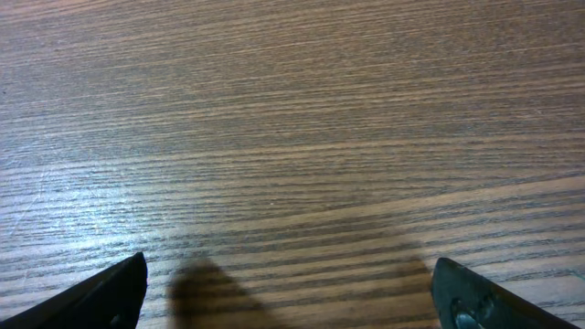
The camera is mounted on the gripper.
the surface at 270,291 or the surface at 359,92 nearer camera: The surface at 270,291.
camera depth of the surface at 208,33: 5.5 inches.
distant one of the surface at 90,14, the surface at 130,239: The surface at 90,14.
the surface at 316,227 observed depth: 4.2 inches.
